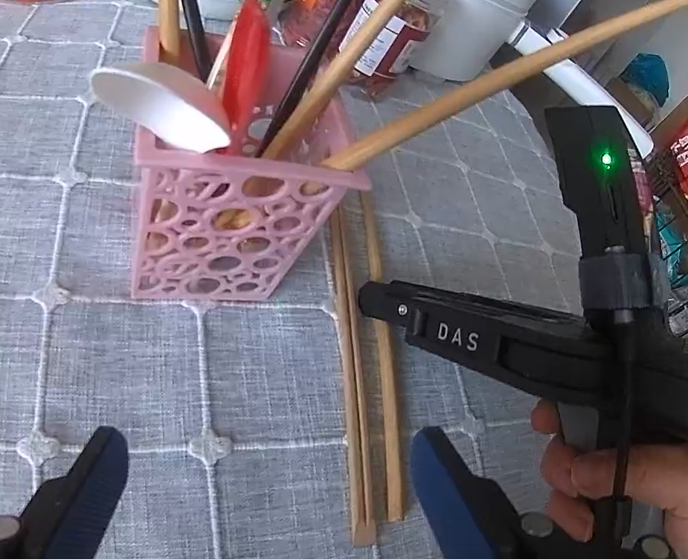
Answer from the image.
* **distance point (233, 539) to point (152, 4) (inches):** 16
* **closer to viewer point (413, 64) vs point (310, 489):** point (310, 489)
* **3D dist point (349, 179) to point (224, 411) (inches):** 4
